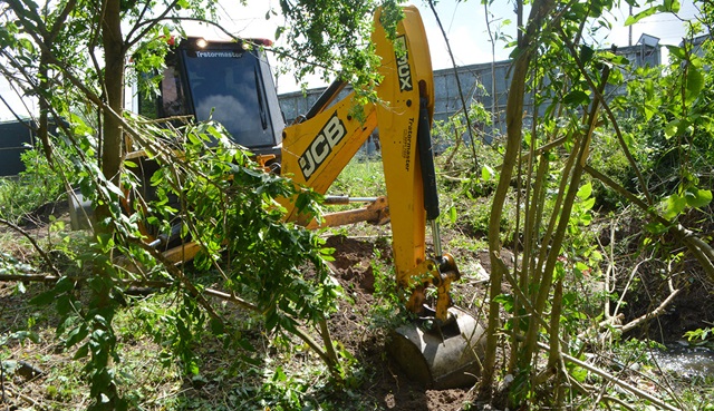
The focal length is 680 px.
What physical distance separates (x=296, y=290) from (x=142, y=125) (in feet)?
3.70

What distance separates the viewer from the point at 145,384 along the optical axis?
4.14 metres

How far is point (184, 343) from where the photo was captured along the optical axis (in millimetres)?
3207

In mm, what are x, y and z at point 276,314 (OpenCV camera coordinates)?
(-354, 478, 2975)

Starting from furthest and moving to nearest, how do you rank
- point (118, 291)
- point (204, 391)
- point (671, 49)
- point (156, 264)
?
point (204, 391) > point (156, 264) > point (118, 291) > point (671, 49)

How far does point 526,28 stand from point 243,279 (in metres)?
1.56

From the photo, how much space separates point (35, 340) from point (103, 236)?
0.71m

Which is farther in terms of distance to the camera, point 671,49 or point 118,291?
point 118,291

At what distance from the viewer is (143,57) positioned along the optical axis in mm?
3750

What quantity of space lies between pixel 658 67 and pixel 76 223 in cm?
485

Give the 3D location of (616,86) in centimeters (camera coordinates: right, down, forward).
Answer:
(112, -51, 293)

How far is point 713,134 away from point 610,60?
581mm

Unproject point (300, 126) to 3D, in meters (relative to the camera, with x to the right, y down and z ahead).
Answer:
(-0.47, -0.67, 5.73)

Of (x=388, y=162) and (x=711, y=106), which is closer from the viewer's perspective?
(x=711, y=106)

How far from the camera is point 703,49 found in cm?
351

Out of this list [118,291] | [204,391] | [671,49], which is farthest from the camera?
[204,391]

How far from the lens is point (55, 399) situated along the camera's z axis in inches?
163

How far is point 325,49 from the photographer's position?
338 centimetres

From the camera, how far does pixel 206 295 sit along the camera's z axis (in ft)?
13.7

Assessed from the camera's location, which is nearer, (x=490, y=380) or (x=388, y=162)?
(x=490, y=380)

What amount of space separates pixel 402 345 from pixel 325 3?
7.83ft

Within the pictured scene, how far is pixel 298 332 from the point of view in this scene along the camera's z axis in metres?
3.32

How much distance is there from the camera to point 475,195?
966 centimetres
